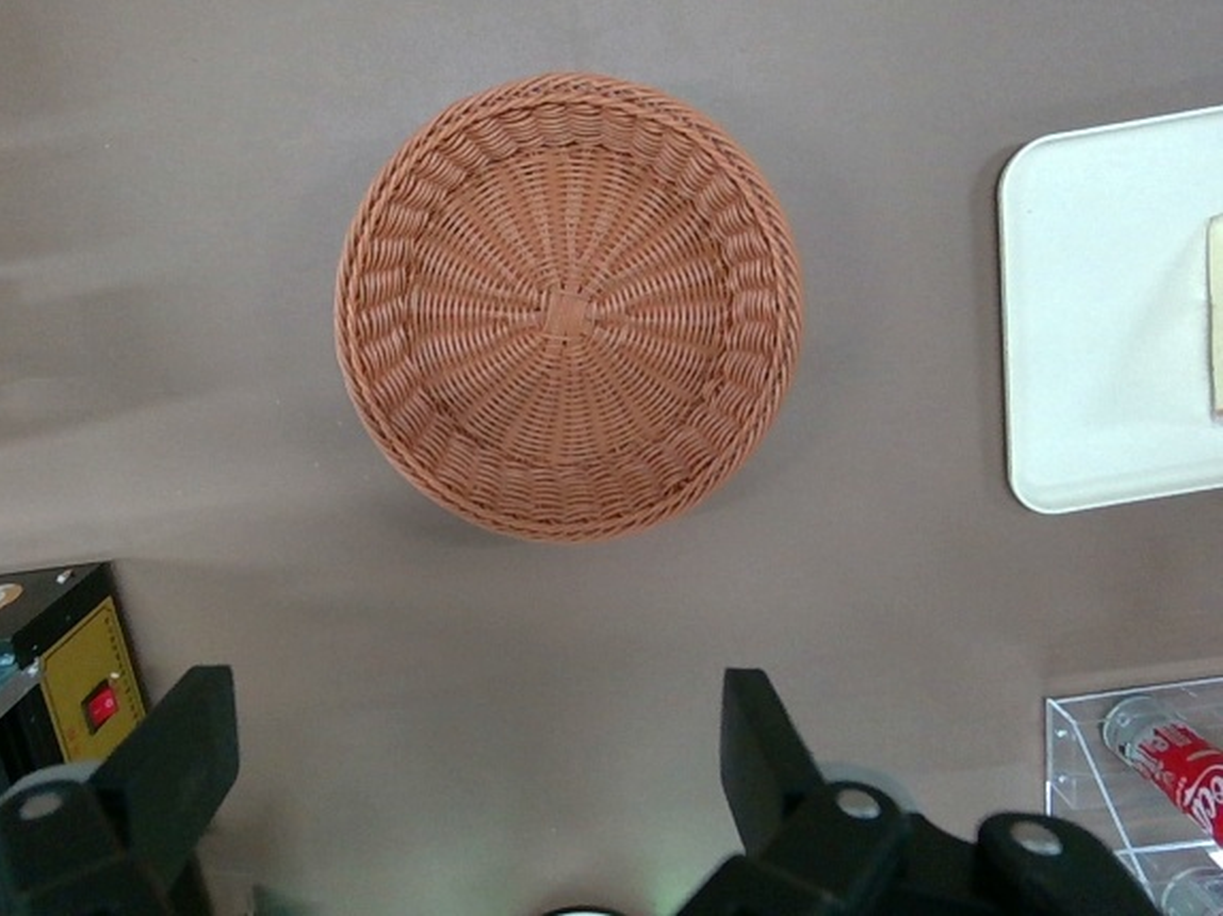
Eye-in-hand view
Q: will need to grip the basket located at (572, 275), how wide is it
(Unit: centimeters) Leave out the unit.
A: 28.7
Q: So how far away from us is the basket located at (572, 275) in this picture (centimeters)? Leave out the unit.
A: 55.3
